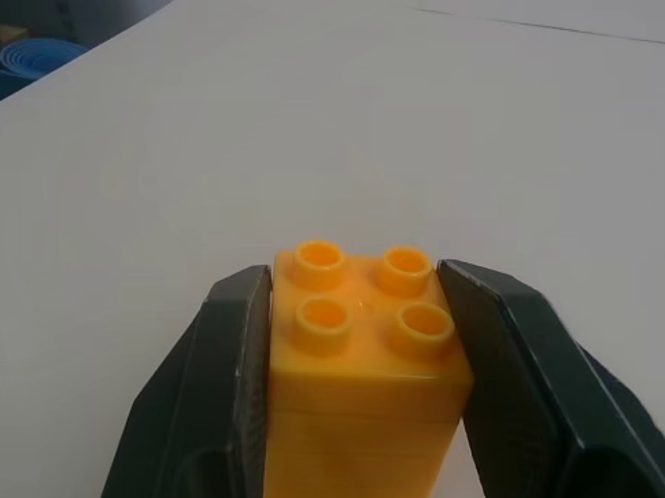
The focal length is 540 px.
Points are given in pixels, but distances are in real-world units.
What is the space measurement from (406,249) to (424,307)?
16 millimetres

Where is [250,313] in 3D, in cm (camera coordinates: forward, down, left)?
(7.5, 0.9, 1.1)

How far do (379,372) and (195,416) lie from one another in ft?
0.101

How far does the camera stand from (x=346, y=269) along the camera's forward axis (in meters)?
0.101

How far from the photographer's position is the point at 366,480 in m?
0.095

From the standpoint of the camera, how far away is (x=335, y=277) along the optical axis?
3.78 inches

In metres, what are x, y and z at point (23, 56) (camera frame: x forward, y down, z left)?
(0.726, -0.272, 0.435)

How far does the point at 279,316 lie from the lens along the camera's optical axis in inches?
3.51

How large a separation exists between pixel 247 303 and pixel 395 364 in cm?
2.5

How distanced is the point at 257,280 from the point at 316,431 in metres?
0.026

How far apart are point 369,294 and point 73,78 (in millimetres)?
200

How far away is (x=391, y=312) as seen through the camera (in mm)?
93

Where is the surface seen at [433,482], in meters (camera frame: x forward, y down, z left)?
(0.094, 0.040, -0.017)

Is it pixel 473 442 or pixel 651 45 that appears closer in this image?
pixel 473 442

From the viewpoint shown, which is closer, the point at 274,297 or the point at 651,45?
the point at 274,297

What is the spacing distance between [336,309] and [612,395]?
40mm

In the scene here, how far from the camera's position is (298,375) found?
0.080 meters

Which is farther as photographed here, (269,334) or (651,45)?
(651,45)

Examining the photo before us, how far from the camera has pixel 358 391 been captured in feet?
0.270

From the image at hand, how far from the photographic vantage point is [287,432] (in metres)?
0.087

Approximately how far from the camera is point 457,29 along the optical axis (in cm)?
28.0
